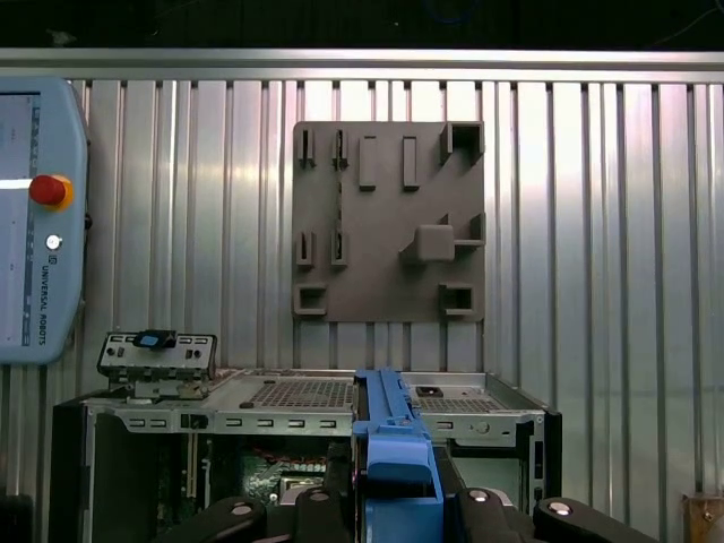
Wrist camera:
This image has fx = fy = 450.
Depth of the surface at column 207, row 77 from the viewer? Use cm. 49.6 centimetres.
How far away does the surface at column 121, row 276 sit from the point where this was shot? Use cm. 48.7 centimetres.
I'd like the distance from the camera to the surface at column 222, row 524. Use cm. 9.5 centimetres.
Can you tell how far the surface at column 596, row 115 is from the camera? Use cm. 49.8 centimetres.
